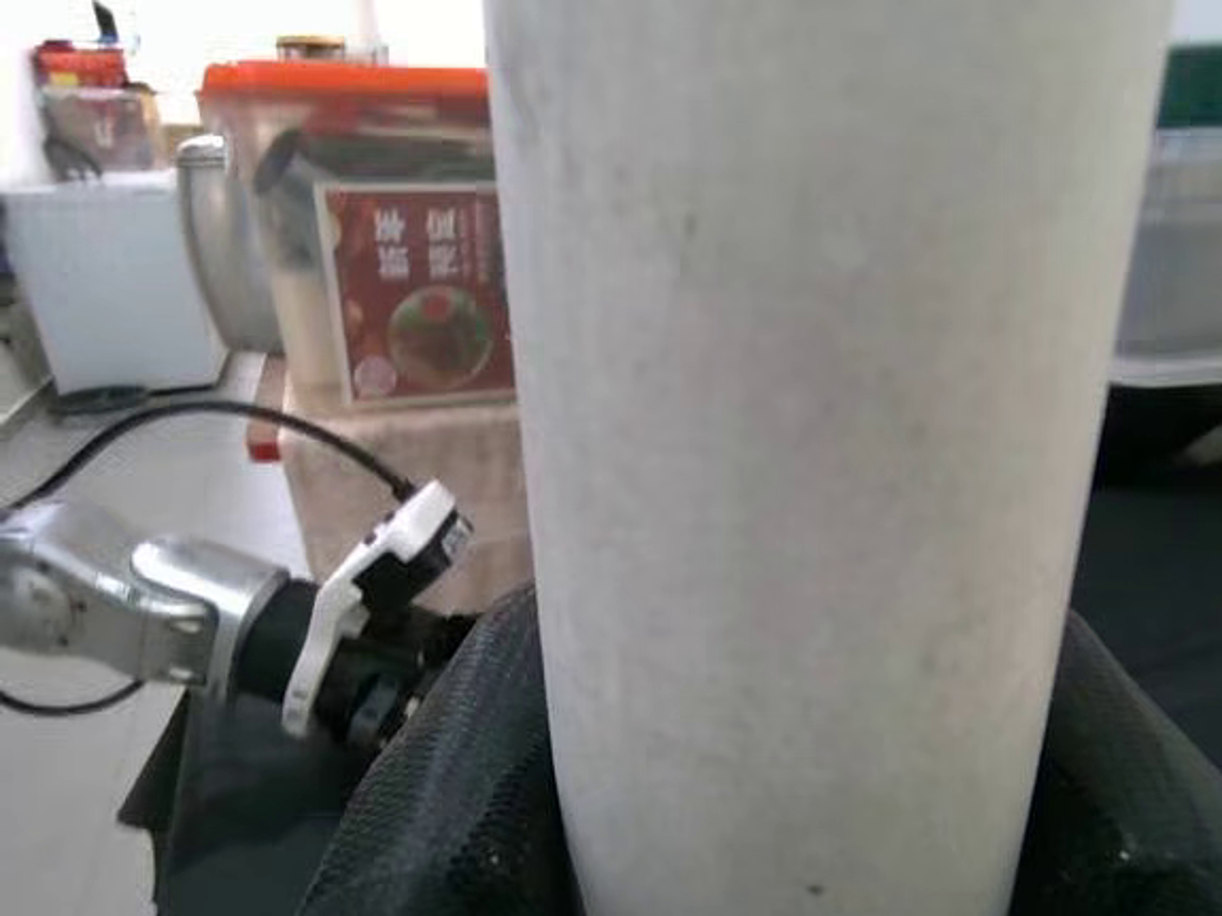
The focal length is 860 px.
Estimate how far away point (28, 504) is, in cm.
32.8
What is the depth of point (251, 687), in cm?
33.0
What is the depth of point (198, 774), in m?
0.324
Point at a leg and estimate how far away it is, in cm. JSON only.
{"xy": [827, 487], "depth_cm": 5.1}
